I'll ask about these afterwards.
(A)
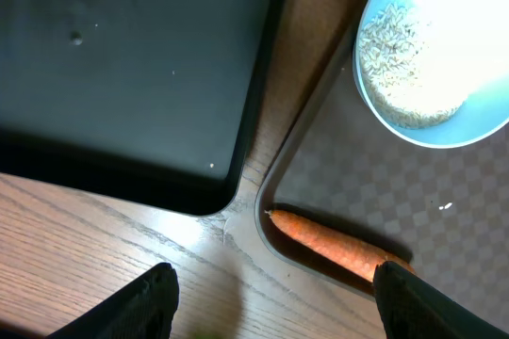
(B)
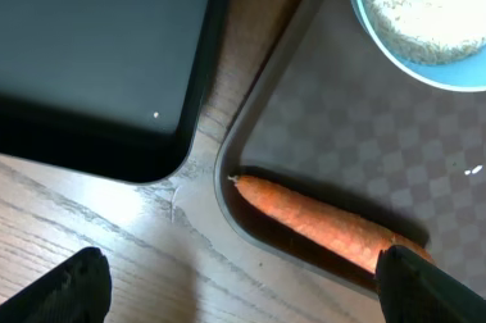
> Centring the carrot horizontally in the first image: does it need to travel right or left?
Left
